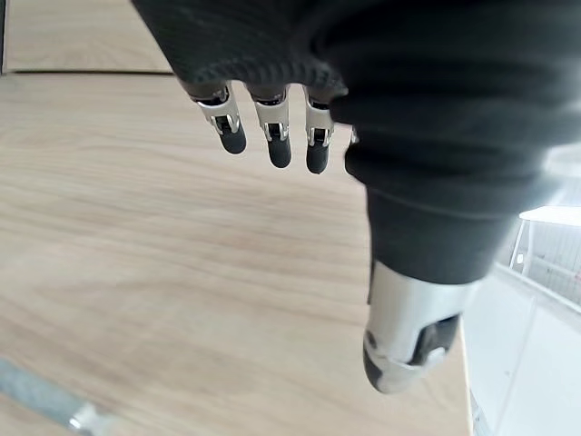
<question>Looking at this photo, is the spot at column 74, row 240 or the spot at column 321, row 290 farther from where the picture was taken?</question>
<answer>the spot at column 74, row 240</answer>
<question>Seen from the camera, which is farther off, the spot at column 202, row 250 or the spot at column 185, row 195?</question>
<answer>the spot at column 185, row 195</answer>
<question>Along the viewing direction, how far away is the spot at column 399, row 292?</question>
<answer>72 mm</answer>
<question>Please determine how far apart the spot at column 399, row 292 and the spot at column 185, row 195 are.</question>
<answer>246 mm</answer>
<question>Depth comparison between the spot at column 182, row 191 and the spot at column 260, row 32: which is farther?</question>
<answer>the spot at column 182, row 191</answer>
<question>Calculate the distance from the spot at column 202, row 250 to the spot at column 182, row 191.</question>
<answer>87 mm</answer>
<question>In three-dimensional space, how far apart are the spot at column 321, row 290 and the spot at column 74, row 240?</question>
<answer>208 mm</answer>
